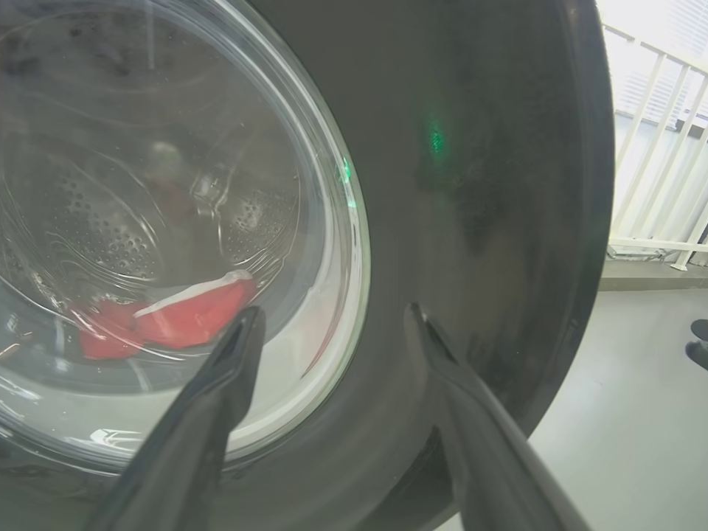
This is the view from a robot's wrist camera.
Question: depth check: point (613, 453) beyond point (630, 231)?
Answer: No.

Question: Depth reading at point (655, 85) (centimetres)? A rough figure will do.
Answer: Depth: 141 centimeters.

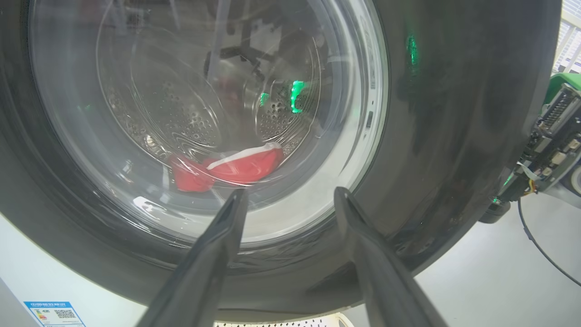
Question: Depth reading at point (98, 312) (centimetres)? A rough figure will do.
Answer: Depth: 34 centimeters.

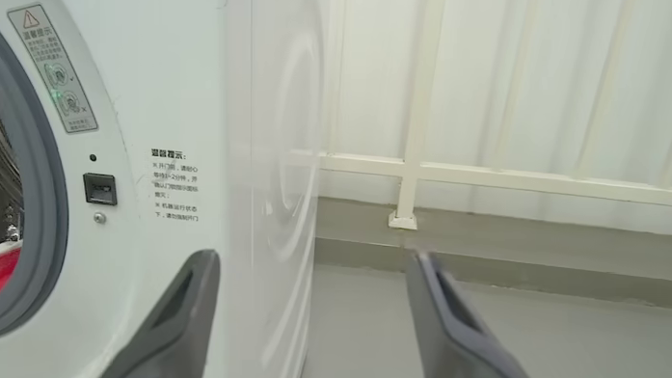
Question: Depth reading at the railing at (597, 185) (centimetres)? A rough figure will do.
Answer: Depth: 112 centimeters.

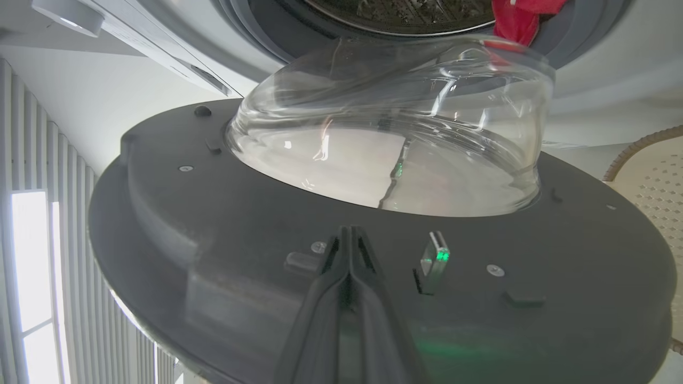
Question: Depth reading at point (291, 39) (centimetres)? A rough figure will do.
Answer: Depth: 31 centimeters.

